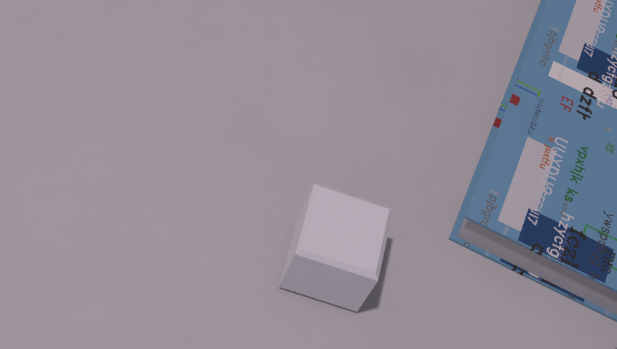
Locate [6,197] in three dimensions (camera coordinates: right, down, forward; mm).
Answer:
(-80, 6, 277)

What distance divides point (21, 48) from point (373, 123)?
0.347ft

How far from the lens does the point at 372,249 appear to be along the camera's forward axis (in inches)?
10.62

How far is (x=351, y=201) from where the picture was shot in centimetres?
27.6

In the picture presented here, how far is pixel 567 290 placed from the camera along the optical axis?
0.303 m

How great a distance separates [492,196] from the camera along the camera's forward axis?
0.298 metres

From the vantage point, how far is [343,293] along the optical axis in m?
0.276

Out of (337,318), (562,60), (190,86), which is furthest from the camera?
(562,60)

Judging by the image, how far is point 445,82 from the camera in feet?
1.095

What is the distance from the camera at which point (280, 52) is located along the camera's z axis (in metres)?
0.324

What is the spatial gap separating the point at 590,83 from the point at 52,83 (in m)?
0.164

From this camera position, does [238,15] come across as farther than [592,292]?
Yes

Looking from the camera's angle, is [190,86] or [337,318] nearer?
[337,318]

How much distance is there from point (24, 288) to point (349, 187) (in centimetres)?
9.6

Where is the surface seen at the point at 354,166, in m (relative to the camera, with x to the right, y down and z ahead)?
(0.014, -0.002, 0.309)

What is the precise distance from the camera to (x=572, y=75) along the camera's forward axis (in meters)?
0.329

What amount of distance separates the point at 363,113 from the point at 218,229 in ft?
0.204
